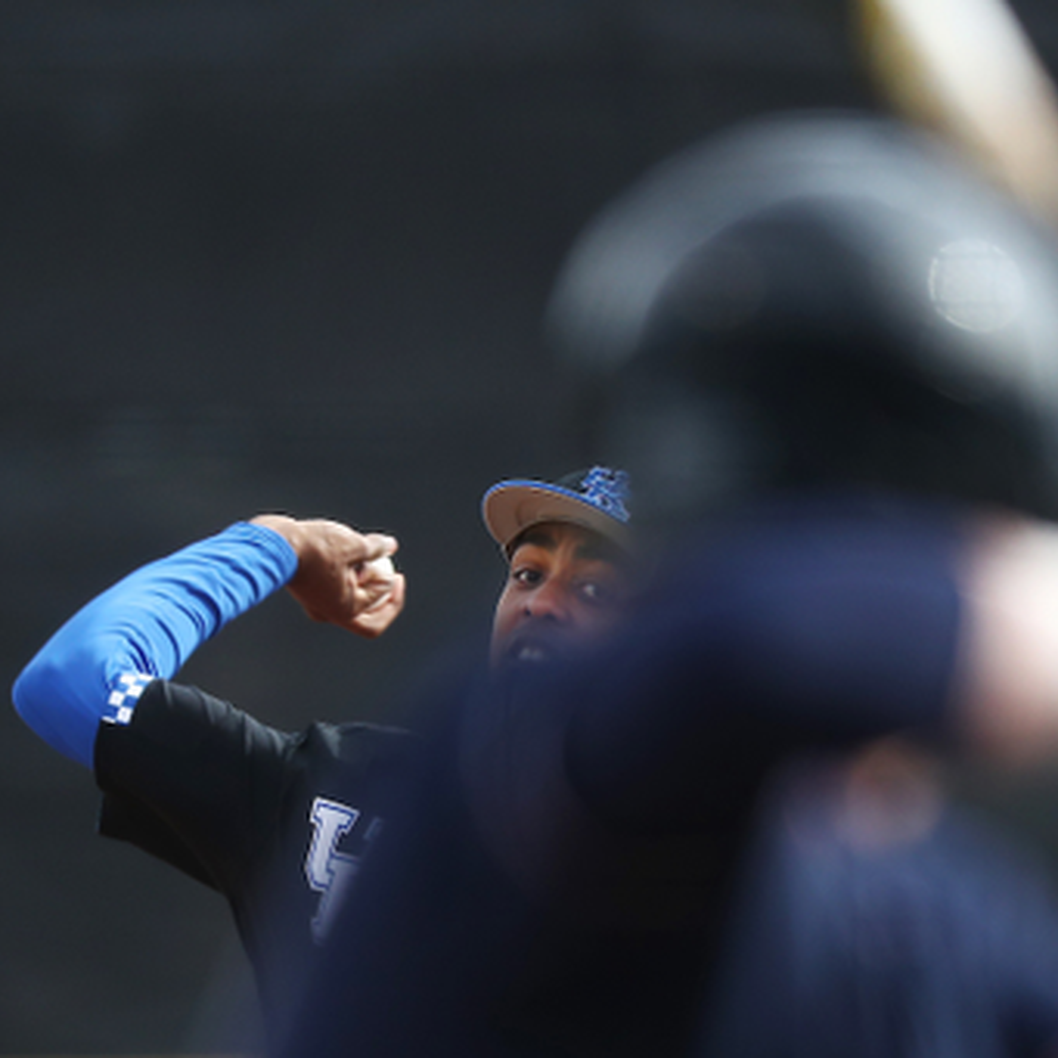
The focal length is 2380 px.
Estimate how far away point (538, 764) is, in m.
1.17
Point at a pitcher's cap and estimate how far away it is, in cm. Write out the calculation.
Pixel: (560, 504)
Edges: (482, 510), (628, 501)
Span in the image = √((628 − 482)² + (510 − 501)²) = 146 px
Physical span ≈ 12.9 cm
Distance from the camera = focal length × physical span / span in the image = 2380 × 12.9 / 146 = 210.3 cm
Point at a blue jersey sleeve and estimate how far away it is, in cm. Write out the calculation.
Pixel: (144, 634)
Edges: (29, 724), (277, 535)
Span in the image = √((277 − 29)² + (724 − 535)²) = 312 px
Physical span ≈ 26.3 cm
Distance from the camera = focal length × physical span / span in the image = 2380 × 26.3 / 312 = 200.6 cm
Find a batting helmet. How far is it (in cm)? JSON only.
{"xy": [839, 333], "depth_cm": 118.4}
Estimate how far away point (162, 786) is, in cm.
197.1
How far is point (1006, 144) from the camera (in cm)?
184.0
